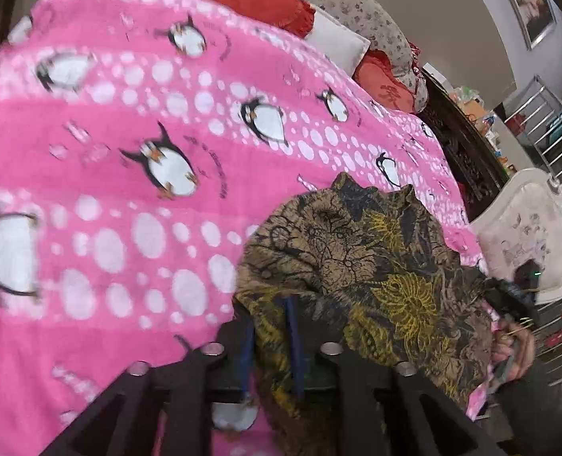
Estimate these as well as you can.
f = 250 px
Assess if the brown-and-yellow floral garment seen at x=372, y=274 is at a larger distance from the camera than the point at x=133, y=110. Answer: Yes.
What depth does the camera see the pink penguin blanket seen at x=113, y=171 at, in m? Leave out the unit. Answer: 0.115
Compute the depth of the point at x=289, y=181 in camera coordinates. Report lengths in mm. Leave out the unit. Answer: 209
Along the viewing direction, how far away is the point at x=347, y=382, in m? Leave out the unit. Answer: 0.063
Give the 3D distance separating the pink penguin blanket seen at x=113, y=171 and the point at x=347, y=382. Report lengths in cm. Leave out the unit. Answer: 15.2
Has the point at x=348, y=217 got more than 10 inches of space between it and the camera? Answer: No.
